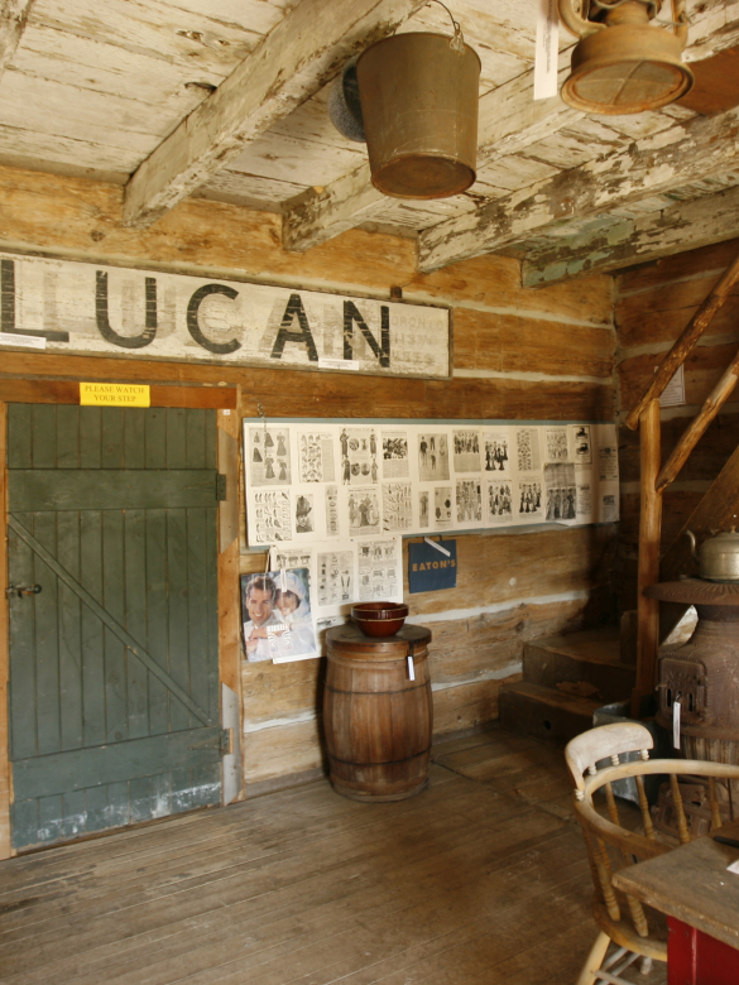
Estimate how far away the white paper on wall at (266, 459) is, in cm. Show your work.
Opposite edges: (266, 425), (266, 485)
Physical span ~ 28.4 cm
Span in pixels = 485 - 425 = 60 px
Focal length ~ 820 px
Depth = focal length * physical span / span in pixels = 820 * 28.4 / 60 = 388.1 cm
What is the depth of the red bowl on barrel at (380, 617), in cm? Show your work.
Opposite edges: (352, 613), (408, 613)
Physical span ~ 26.4 cm
Span in pixels = 408 - 352 = 56 px
Depth = focal length * physical span / span in pixels = 820 * 26.4 / 56 = 386.6 cm
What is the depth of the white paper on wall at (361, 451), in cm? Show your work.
Opposite edges: (357, 426), (360, 484)
Physical span ~ 29.4 cm
Span in pixels = sqrt((360 - 357)**2 + (484 - 426)**2) = 58 px
Depth = focal length * physical span / span in pixels = 820 * 29.4 / 58 = 415.7 cm
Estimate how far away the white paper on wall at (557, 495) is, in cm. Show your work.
Opposite edges: (559, 462), (561, 520)
Physical span ~ 34.8 cm
Span in pixels = sqrt((561 - 559)**2 + (520 - 462)**2) = 58 px
Depth = focal length * physical span / span in pixels = 820 * 34.8 / 58 = 492.0 cm
